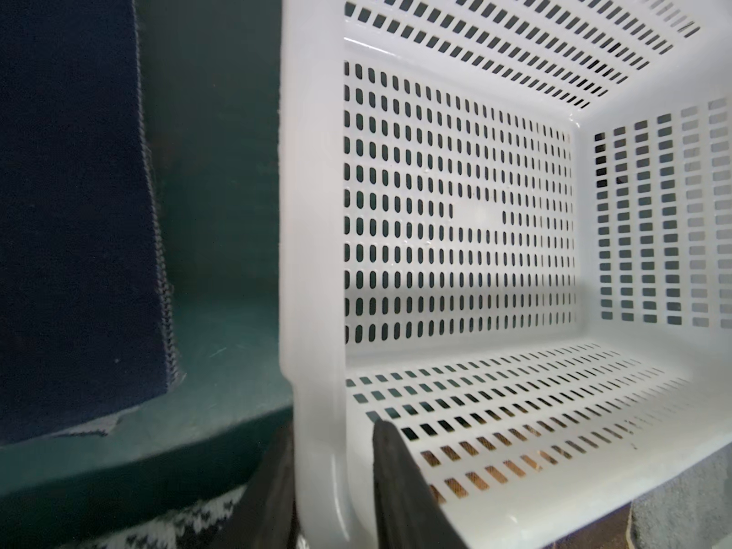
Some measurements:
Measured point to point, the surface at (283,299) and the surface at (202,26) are 0.16 meters apart.
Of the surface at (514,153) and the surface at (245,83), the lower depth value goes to the surface at (245,83).
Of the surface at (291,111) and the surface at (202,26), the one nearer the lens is the surface at (291,111).
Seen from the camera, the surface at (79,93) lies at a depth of 0.11 meters.
